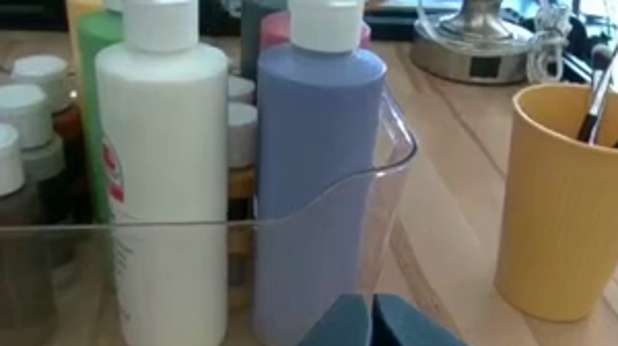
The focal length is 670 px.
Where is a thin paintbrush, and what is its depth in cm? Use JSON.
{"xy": [600, 83], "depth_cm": 34.4}
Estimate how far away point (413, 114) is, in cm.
57.6
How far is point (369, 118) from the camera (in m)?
0.254
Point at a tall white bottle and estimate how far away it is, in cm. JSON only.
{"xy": [161, 73], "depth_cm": 22.9}
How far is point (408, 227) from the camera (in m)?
0.420
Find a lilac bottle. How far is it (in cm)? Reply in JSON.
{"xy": [320, 75], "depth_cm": 24.2}
